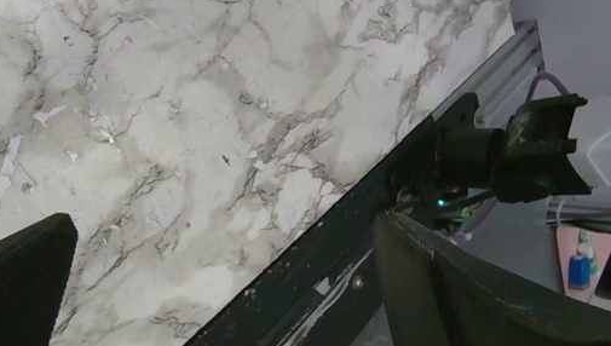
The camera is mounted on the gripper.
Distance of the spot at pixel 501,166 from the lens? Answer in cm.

~51 cm.

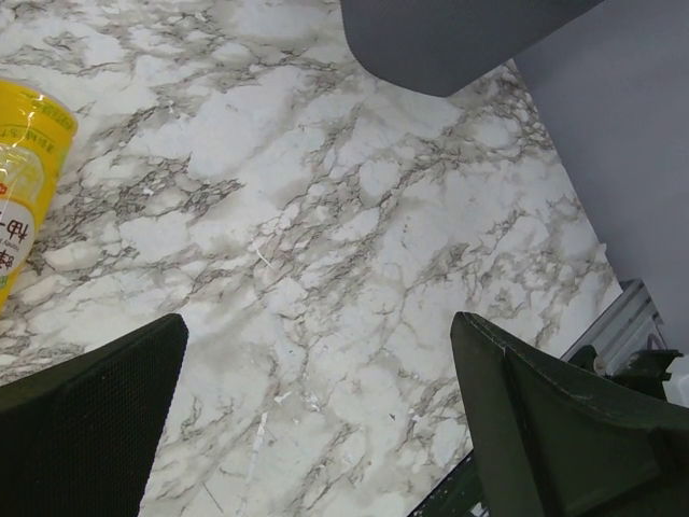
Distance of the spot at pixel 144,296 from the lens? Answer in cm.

~39 cm.

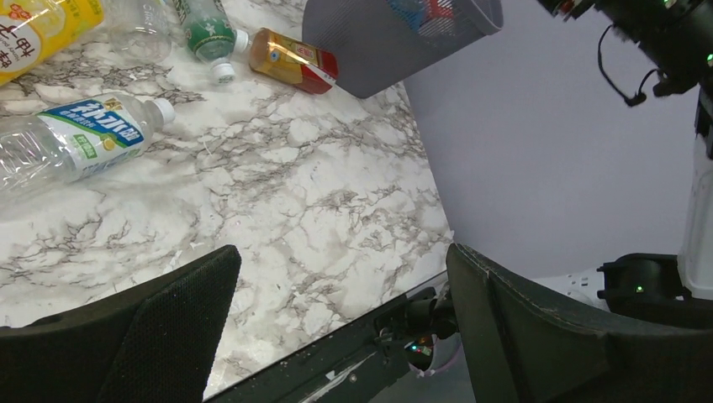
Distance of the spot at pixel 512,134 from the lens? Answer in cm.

~82 cm.

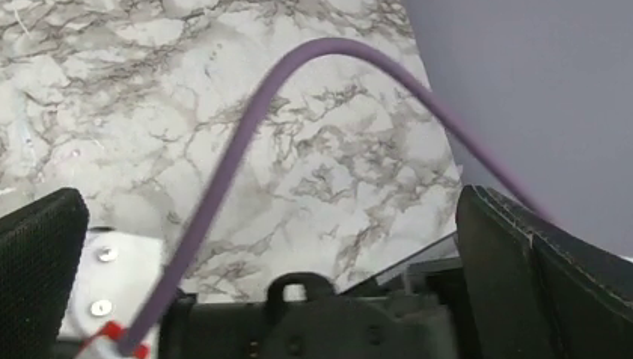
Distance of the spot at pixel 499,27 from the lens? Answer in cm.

~88 cm.

